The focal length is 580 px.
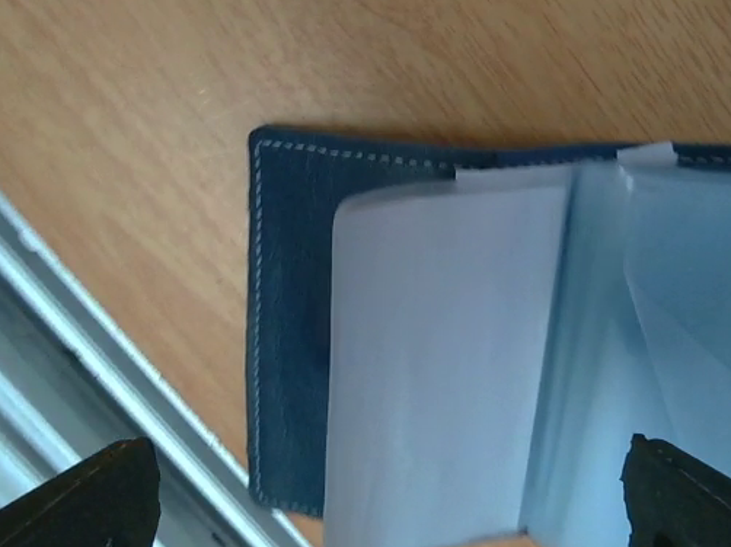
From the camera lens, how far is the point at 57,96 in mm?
140

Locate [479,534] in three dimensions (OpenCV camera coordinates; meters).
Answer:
(0.029, 0.066, 0.144)

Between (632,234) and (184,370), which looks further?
(184,370)

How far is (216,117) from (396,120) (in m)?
0.042

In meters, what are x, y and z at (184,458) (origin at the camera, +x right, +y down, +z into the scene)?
(-0.052, 0.054, 0.168)

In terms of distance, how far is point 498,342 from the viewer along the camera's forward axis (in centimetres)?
12.6

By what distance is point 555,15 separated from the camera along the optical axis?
115 millimetres

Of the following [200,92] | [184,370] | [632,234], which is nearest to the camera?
[632,234]

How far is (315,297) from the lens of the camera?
0.461ft

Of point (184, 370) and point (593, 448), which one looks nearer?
point (593, 448)

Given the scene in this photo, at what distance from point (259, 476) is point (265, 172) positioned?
8.4cm

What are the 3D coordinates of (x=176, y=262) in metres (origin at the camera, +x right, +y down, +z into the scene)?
(-0.048, -0.003, 0.148)

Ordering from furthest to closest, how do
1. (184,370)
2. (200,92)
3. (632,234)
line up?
(184,370) > (200,92) > (632,234)

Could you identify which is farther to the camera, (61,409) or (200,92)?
(61,409)

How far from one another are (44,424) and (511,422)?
0.135 metres

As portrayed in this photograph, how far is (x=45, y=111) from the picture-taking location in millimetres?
141

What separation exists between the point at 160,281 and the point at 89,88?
0.163ft

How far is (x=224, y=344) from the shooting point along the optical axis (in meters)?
0.153

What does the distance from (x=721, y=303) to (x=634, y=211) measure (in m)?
0.025

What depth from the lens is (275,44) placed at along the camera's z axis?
127mm

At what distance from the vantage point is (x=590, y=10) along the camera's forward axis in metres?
0.113

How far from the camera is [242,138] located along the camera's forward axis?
0.135m

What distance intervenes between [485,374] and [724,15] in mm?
88
